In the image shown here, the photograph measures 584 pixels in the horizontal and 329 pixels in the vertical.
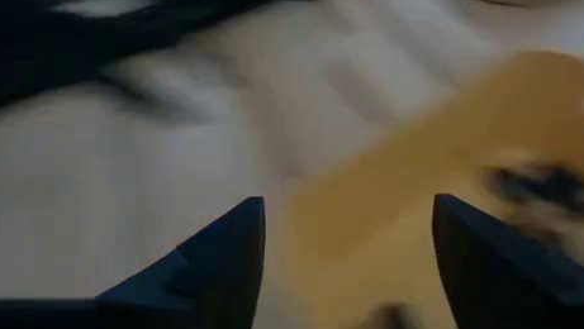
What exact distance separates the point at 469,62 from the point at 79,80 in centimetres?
38.1

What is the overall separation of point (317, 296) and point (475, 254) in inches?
6.91

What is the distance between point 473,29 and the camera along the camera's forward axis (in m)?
0.359

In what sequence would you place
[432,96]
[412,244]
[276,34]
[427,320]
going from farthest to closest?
[276,34], [432,96], [412,244], [427,320]

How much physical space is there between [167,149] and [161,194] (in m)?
0.044

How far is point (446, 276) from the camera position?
0.308 ft

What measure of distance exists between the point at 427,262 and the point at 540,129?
0.111m

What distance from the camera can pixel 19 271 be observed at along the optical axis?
0.298 meters

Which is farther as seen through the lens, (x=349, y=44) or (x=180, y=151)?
(x=349, y=44)

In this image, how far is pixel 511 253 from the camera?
7.1 cm

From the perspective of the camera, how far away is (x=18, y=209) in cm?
33.4

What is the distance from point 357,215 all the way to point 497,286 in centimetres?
18.6

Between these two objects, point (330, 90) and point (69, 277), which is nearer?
point (69, 277)

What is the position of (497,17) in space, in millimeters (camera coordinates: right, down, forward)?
(188, -135, 364)

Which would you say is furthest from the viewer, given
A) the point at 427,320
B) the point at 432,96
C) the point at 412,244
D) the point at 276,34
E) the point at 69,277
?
the point at 276,34

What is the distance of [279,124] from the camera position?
33.5cm

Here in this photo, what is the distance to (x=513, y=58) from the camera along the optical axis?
0.236 meters

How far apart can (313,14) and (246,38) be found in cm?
7.4

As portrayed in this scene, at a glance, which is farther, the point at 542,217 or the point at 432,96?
the point at 432,96

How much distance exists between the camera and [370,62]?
358 millimetres

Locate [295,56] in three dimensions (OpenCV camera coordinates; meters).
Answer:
(0.004, -0.102, 0.383)

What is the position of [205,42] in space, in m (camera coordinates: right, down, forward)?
(-0.090, -0.128, 0.424)

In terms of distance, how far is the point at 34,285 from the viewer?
28.9 centimetres
